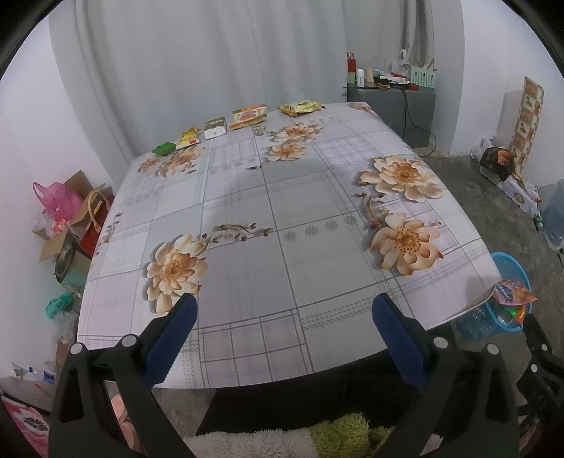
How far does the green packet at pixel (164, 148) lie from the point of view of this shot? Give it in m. Approx. 0.497 metres
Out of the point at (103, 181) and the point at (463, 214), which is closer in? The point at (463, 214)
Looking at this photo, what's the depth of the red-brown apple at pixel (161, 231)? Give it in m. The camera can't see the red-brown apple from here.
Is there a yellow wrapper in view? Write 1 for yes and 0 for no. 1
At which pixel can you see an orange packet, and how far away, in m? (249, 116), 0.502 metres
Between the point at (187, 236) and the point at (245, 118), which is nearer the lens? The point at (187, 236)
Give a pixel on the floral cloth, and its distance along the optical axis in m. (282, 219), 0.265 metres
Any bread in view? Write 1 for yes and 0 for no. 0
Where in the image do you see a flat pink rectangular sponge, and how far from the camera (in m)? This photo doesn't show any flat pink rectangular sponge.
